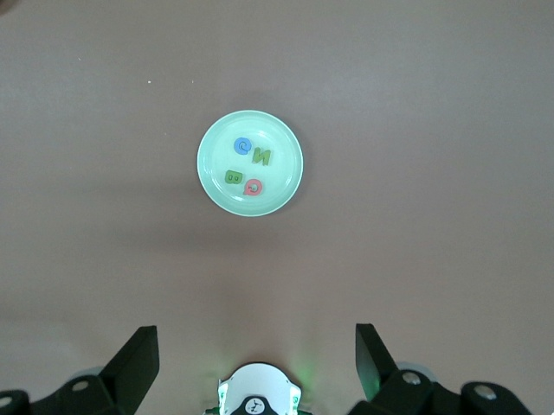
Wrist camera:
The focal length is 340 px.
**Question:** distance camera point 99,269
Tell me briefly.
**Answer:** The distance between the lens and point 99,269 is 28.1 in.

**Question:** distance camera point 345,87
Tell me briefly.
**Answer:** The distance between the lens and point 345,87 is 24.1 in.

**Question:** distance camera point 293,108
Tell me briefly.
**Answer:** The distance between the lens and point 293,108 is 24.6 in.

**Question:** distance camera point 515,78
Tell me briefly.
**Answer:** The distance between the lens and point 515,78 is 23.6 in.

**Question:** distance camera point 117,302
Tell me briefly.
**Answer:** The distance between the lens and point 117,302 is 28.7 in.

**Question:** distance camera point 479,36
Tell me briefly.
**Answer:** The distance between the lens and point 479,36 is 23.1 in.

